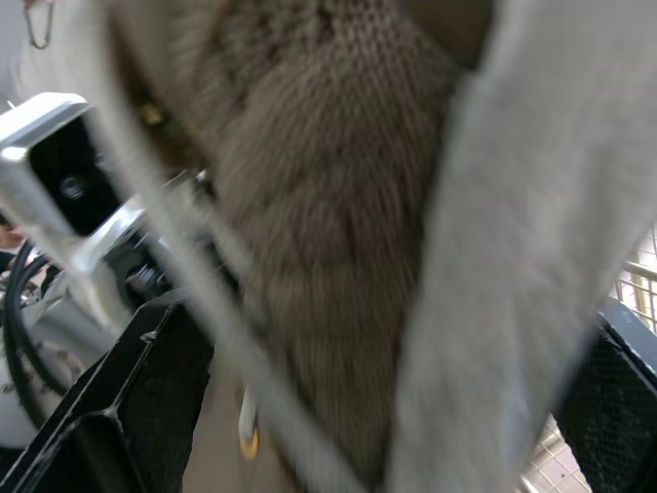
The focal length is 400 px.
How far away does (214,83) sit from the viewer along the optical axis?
0.062 meters

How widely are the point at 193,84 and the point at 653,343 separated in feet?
0.278

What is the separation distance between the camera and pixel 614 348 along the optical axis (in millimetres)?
66

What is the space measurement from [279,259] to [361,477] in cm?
3.9

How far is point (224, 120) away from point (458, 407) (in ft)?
0.192

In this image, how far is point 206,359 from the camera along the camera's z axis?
86 millimetres

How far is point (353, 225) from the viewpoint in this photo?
6.0 centimetres

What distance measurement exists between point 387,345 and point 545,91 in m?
0.046

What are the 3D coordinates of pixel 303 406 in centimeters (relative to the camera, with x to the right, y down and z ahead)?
(-0.4, 2.6, 6.8)

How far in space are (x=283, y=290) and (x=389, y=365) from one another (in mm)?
21

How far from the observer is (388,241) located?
0.060m

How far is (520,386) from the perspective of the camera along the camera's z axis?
0.214 feet

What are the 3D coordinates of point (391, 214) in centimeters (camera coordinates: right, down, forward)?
(1.0, -0.5, 6.0)

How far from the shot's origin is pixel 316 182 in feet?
0.199

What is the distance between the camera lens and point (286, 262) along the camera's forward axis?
0.063 meters

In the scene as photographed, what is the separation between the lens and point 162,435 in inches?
2.76

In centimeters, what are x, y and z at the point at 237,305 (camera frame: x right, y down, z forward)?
(-1.5, 1.0, 6.9)

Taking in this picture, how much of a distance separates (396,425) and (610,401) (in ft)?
0.123
